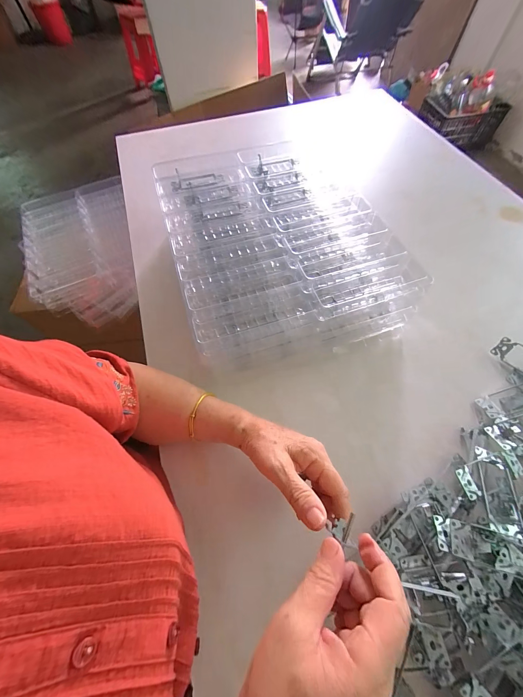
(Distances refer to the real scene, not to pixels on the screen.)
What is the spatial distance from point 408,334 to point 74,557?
49.7cm

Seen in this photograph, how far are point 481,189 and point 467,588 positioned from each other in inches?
29.43

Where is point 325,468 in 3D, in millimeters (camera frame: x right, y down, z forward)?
(66, 124, 268)

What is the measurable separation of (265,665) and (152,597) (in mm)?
85

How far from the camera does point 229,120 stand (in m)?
0.848

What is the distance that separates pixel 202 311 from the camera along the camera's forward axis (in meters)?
0.379

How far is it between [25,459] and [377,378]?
0.431m

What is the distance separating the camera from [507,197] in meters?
0.591

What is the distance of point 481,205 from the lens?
582mm

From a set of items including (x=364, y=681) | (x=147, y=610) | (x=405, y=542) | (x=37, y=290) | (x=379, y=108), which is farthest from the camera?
(x=379, y=108)

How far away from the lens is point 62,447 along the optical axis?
200 millimetres

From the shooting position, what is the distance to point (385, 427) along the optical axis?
39.5 cm

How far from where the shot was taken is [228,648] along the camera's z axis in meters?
0.280

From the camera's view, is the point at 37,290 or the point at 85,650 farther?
the point at 37,290

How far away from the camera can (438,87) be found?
155.8 cm

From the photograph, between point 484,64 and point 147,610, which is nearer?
point 147,610

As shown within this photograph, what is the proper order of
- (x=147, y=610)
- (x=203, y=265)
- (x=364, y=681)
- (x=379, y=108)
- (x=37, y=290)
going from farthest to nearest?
(x=379, y=108) > (x=37, y=290) > (x=203, y=265) > (x=147, y=610) > (x=364, y=681)

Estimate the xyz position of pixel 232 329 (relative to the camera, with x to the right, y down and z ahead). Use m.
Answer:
(-0.041, -0.027, 0.372)

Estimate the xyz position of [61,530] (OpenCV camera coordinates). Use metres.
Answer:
(-0.122, 0.112, 0.160)

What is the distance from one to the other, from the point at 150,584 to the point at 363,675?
143 mm

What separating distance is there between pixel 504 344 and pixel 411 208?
353 millimetres

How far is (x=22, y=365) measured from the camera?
211 mm

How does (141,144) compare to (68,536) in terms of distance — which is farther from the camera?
(141,144)
